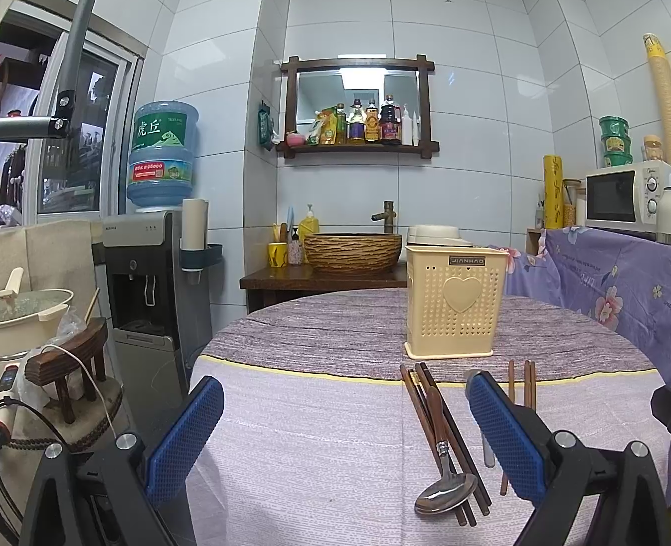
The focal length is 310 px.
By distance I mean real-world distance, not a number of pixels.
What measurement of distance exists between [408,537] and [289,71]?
1.77 m

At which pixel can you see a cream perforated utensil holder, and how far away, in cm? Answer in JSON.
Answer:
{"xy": [455, 304], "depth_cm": 39.9}

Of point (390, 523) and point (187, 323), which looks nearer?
point (390, 523)

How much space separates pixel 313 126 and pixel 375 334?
119.9 cm

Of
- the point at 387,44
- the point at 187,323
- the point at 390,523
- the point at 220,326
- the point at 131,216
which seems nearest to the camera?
the point at 390,523

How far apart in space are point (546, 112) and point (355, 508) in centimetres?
193.3

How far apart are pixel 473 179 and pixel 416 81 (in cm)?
59.8

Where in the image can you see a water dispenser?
(151,274)

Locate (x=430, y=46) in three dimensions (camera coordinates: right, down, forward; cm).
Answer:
(50.1, -125.2, 127.7)

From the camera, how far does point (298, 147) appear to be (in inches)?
54.14

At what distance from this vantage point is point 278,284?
1.07 m

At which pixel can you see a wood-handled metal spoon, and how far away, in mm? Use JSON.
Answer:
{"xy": [445, 491], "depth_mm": 161}

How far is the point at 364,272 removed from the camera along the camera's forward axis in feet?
3.61

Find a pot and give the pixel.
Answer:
(17, 319)

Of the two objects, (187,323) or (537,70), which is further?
(537,70)

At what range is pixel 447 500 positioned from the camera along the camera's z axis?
0.15 meters

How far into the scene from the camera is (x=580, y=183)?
1032 millimetres

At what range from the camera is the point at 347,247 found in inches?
41.76

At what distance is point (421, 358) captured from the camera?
0.41 m

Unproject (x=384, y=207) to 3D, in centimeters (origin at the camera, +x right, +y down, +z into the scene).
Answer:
(22.5, -30.4, 137.8)

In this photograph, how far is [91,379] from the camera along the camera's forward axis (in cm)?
37.6
